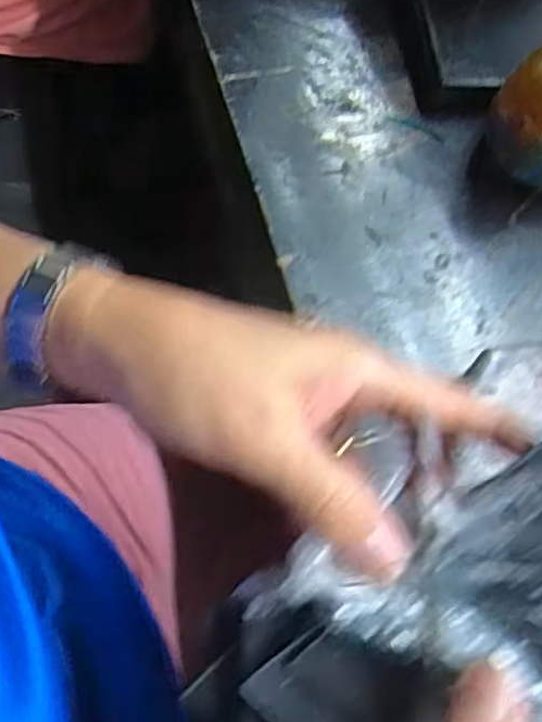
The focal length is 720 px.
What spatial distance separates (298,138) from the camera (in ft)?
1.37

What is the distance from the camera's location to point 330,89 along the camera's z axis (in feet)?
1.42

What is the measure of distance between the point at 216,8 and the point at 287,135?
11.4 cm

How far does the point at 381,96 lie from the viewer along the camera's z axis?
43.5 cm

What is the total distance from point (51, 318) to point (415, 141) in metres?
0.27

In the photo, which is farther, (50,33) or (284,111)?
(50,33)

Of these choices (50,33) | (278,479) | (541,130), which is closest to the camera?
(278,479)

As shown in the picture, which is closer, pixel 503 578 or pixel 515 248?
pixel 503 578

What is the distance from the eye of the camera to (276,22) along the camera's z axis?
44.8 centimetres

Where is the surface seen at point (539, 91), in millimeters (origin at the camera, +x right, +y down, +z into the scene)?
(137, -139, 369)

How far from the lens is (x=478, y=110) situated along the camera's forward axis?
1.386ft

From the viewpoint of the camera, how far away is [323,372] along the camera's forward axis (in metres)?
0.24

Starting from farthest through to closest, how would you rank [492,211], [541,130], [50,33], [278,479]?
1. [50,33]
2. [492,211]
3. [541,130]
4. [278,479]

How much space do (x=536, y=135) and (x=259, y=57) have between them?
0.563 ft

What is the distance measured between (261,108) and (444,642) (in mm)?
312

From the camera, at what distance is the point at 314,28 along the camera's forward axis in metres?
0.45

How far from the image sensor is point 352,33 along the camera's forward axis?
45.1 centimetres

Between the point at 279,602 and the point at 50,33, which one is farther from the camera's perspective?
the point at 50,33

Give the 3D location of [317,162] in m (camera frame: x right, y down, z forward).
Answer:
(0.027, -0.116, 0.411)

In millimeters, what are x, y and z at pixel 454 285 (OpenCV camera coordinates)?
(98, -42, 393)

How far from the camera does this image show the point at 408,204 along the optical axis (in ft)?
1.35

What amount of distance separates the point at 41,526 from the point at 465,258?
0.851ft

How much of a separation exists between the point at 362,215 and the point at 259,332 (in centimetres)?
19.1
